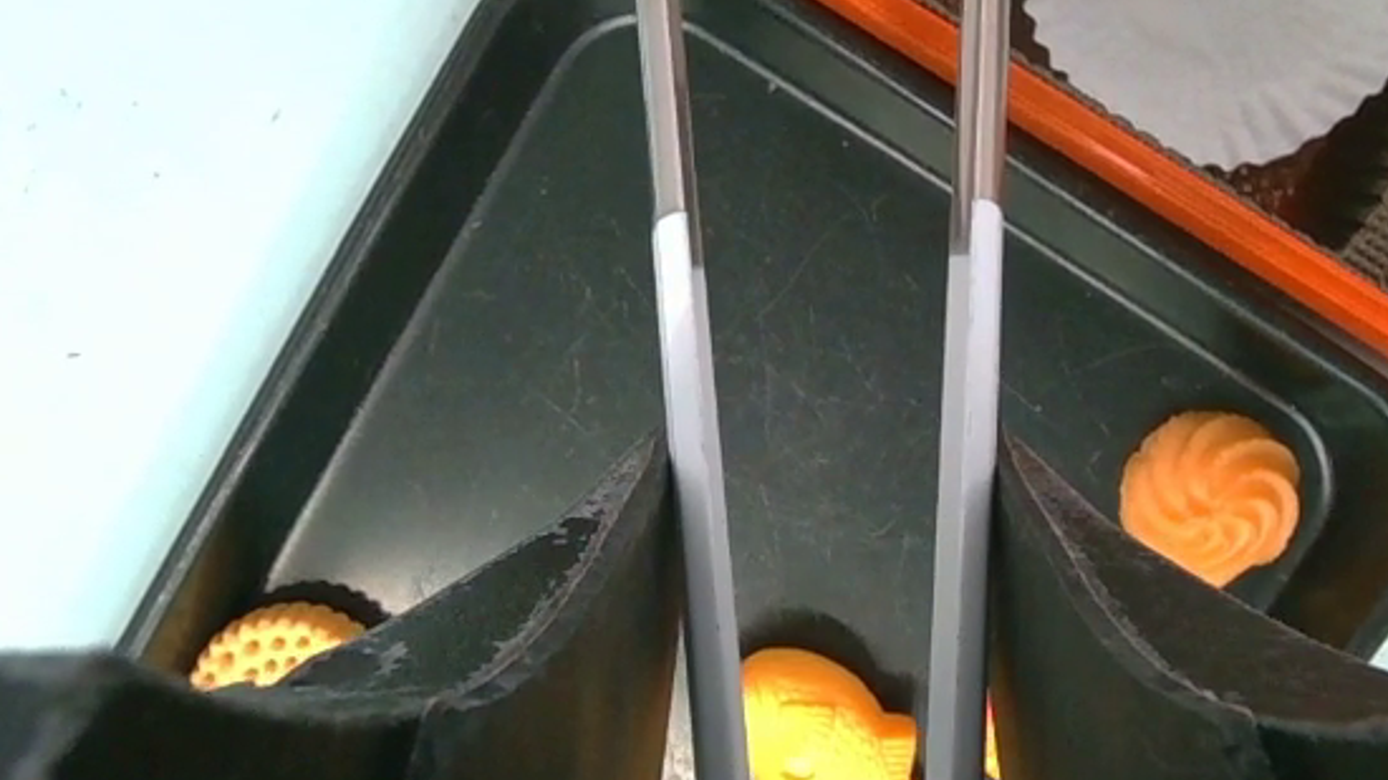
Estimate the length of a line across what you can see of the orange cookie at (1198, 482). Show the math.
Real span ≈ 4.0 cm
Edges: (1139, 447), (1289, 537)
Span in the image = √((1289 - 1139)² + (537 - 447)²) = 175 px
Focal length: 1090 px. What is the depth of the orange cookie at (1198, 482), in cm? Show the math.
Distance = focal length × real span / span in the image = 1090 × 4.0 / 175 = 24.9 cm
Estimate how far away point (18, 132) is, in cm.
24.8
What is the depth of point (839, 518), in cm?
26.2
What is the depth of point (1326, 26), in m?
0.232
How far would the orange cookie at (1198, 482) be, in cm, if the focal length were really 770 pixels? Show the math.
Distance = focal length × real span / span in the image = 770 × 4.0 / 175 = 17.6 cm
